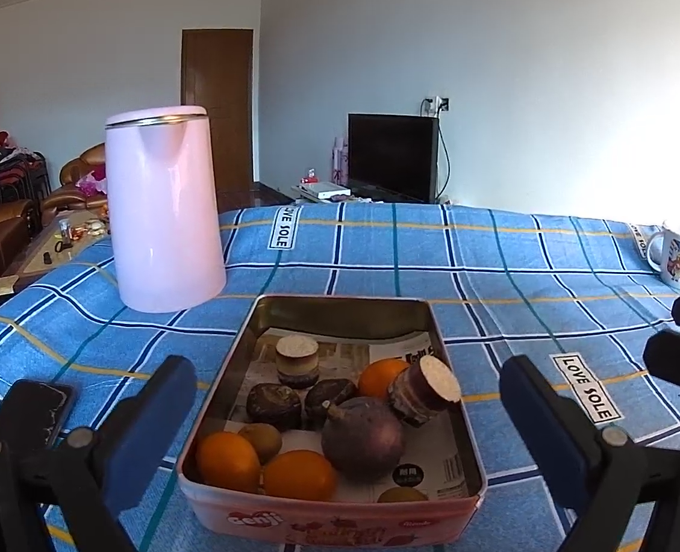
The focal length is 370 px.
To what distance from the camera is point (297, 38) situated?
2939 millimetres

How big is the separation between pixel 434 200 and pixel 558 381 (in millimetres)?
1588

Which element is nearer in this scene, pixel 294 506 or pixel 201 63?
pixel 294 506

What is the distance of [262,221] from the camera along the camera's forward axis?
526 mm

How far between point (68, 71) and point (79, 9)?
2.481 ft

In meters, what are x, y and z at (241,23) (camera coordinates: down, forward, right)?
(-3.032, 3.587, -1.214)

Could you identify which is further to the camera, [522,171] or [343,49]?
[343,49]

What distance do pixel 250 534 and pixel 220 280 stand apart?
12.35 inches

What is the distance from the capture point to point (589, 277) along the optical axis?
450mm

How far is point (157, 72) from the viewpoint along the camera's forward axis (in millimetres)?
3322

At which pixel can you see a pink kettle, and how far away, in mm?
(164, 209), 339 mm

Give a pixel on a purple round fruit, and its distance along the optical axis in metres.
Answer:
[364,438], 0.183 metres

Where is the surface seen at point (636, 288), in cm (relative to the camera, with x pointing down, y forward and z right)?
(2.6, 41.3, 43.5)

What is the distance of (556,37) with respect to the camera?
106.1cm

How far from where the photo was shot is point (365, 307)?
0.32 metres

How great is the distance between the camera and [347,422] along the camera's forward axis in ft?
0.62

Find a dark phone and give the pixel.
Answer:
(41, 408)

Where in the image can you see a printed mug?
(679,253)

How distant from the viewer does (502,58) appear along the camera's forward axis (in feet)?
4.34

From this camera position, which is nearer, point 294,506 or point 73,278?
point 294,506

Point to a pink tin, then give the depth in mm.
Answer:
(332, 524), 145 mm

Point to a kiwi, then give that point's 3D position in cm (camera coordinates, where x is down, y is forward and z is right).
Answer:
(260, 440), at (9.8, 20.0, -4.7)

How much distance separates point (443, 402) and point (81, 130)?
441.1 centimetres
